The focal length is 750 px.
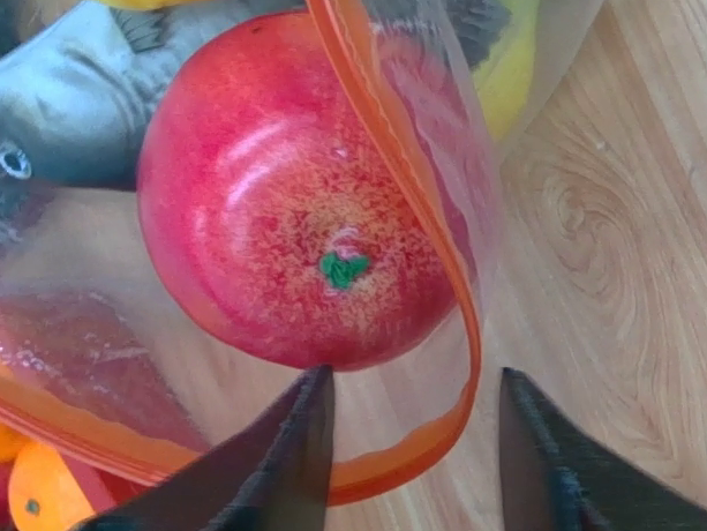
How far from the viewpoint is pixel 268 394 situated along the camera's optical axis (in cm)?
36.1

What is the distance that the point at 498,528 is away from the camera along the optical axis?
286 millimetres

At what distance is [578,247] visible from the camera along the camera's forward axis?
265 mm

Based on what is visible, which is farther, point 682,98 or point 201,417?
point 201,417

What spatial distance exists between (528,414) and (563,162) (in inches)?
6.80

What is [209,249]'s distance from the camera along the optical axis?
14.0cm

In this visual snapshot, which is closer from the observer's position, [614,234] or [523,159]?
[614,234]

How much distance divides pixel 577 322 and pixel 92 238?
0.289 m

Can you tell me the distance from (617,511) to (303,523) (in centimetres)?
4.4

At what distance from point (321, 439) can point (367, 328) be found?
0.026 metres

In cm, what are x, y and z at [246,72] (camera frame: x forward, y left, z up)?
(14.1, 1.9, 3.5)

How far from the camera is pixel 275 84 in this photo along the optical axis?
13.8 cm

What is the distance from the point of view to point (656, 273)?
0.814ft

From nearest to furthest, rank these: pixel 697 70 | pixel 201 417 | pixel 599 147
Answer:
pixel 697 70, pixel 599 147, pixel 201 417

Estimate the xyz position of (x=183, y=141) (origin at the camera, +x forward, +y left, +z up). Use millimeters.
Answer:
(142, 31, 23)

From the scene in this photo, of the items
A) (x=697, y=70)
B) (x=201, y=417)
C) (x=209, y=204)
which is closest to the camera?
(x=209, y=204)

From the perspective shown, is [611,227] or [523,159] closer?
[611,227]

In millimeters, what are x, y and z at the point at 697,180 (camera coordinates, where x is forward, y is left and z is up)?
(240, -114, 28)

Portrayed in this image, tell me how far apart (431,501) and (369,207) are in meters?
0.203

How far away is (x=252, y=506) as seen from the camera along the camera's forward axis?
0.268ft

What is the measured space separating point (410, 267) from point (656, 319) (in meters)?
0.145

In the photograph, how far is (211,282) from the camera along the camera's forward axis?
0.143 meters

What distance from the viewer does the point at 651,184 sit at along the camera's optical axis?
0.817 feet
